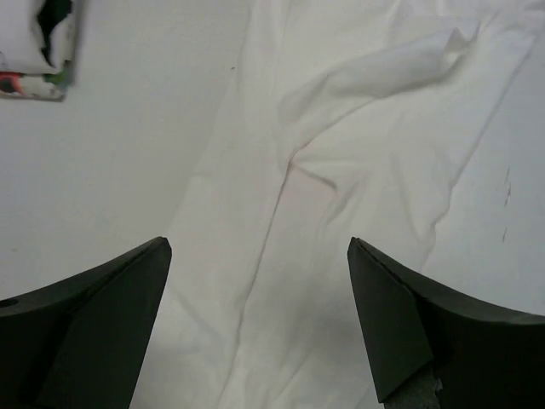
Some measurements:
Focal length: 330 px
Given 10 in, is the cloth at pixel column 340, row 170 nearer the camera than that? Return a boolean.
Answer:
False
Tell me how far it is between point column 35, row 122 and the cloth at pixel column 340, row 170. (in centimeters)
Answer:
About 42.9 cm
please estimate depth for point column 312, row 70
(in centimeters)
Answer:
About 34.7 cm
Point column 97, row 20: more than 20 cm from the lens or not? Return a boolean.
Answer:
True
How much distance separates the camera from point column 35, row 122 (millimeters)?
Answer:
About 463 mm
